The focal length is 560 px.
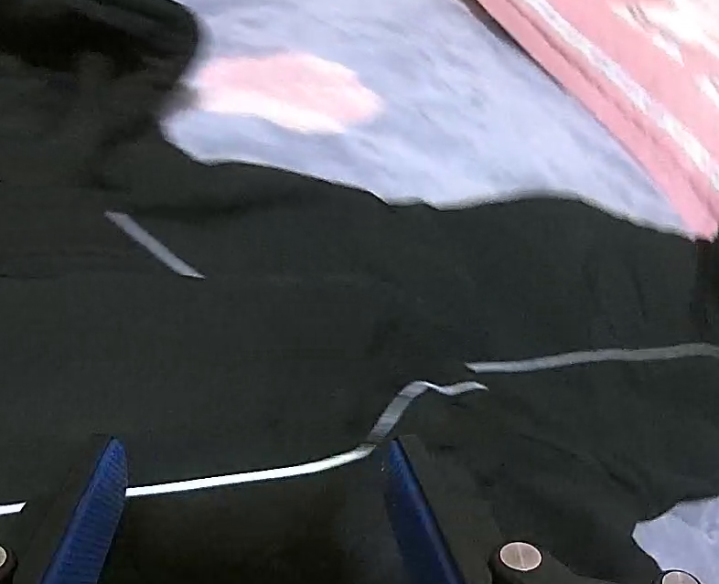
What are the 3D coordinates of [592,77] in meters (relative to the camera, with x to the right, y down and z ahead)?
(0.276, -0.241, 0.576)

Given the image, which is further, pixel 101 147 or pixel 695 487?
pixel 101 147

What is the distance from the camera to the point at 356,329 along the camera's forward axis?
0.897ft

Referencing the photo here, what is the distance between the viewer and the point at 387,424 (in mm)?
238

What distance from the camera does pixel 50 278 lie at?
25.4cm

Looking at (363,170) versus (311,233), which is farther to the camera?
(363,170)

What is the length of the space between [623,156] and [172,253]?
468 millimetres

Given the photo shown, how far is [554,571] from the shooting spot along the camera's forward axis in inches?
2.90

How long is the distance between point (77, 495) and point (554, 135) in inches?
21.25

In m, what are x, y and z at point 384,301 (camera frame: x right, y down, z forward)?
(0.013, 0.005, 0.288)

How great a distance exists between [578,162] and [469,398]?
337 millimetres

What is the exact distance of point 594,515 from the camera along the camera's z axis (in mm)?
226

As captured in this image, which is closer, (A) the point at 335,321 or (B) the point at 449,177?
(A) the point at 335,321

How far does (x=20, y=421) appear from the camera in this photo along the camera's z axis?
202 mm

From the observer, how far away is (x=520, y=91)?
57.1cm

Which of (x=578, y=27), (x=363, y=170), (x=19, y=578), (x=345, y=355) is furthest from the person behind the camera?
(x=578, y=27)

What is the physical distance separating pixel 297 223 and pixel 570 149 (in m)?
0.327

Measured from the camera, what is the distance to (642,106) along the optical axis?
0.536m

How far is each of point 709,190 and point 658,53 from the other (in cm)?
17.5

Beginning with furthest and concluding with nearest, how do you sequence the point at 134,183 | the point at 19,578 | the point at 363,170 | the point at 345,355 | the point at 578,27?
1. the point at 578,27
2. the point at 363,170
3. the point at 134,183
4. the point at 345,355
5. the point at 19,578

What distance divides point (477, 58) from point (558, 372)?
443mm

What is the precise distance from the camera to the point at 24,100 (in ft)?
1.063

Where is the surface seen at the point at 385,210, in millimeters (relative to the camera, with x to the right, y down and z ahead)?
(17, -51, 351)
